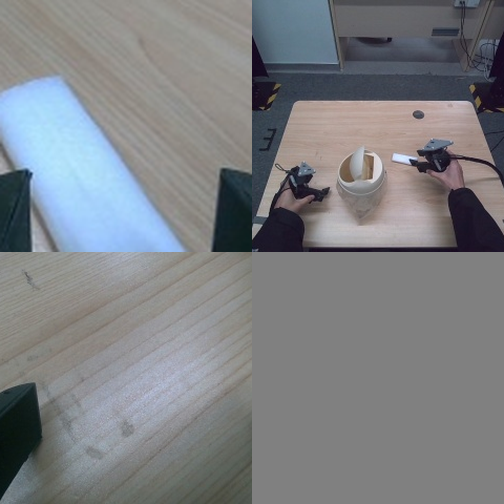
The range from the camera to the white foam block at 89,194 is 14.1 cm.
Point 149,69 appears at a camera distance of 19.6 cm.
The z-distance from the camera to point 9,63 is 19.1 cm.
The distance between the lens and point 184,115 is 18.2 cm.
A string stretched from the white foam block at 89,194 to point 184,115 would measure 5.8 cm.
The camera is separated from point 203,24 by 21.7 cm.
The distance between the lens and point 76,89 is 18.5 cm.
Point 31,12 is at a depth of 21.2 cm.
